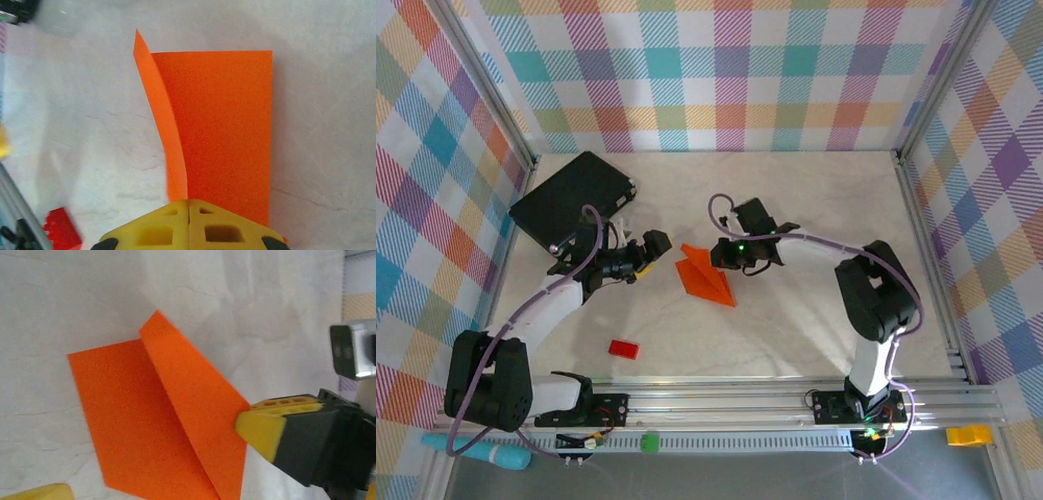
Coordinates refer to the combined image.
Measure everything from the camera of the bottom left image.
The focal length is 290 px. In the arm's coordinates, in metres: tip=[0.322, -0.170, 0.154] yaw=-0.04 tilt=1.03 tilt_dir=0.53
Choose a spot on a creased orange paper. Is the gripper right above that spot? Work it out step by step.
Creased orange paper: pixel (147, 424)
Where the gripper would land: (34, 452)
Offset right in the picture ≈ 0.069 m
Offset up in the picture ≈ 0.012 m
Picture right, in the arm's axes = (cos(yaw), sin(yaw)) = (cos(-0.04), sin(-0.04)) = (0.999, -0.040)
Picture up, in the arm's axes = (-sin(yaw), cos(yaw)) = (0.040, 0.999)
Move = offset right × picture right + offset up × picture up = 0.069 × (0.999, -0.040) + 0.012 × (0.040, 0.999) = (0.069, 0.009) m
Target = tip + move = (0.322, -0.170) + (0.069, 0.009) = (0.391, -0.161) m
Length of the move = √(0.069² + 0.009²) = 0.070 m
Lined up (within 0.02 m)? 0.070 ≥ 0.02, so no
